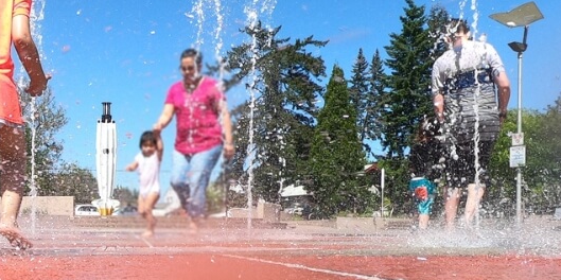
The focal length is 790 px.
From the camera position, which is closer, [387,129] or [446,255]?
[446,255]

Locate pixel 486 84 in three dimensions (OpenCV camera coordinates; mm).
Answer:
(1727, -471, 6945)

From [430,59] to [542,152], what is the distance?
30.6 meters

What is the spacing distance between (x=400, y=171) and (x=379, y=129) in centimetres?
735

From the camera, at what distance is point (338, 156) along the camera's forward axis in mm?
22306

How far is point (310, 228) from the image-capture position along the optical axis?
17023 millimetres

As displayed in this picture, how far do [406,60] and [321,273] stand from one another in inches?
690

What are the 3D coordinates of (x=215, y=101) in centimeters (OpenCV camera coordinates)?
(-46, -27, 555)

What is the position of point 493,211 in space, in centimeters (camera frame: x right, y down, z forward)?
(658, 224, 2551)

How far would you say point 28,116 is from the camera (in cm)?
813

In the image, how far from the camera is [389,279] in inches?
113

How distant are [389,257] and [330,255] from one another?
0.34 m

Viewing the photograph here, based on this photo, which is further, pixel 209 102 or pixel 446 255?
pixel 209 102

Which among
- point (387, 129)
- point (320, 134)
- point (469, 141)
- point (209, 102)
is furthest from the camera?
point (387, 129)

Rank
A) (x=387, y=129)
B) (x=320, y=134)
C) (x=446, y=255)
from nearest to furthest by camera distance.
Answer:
1. (x=446, y=255)
2. (x=320, y=134)
3. (x=387, y=129)

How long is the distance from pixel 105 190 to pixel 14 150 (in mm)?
1480

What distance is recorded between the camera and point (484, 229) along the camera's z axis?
887 cm

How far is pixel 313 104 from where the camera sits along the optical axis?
19.6 feet

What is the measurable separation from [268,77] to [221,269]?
3.01 metres

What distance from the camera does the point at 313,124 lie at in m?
7.74

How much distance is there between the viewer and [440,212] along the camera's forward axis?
56.5 ft

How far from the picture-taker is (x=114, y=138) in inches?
186

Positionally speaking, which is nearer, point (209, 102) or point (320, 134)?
point (209, 102)
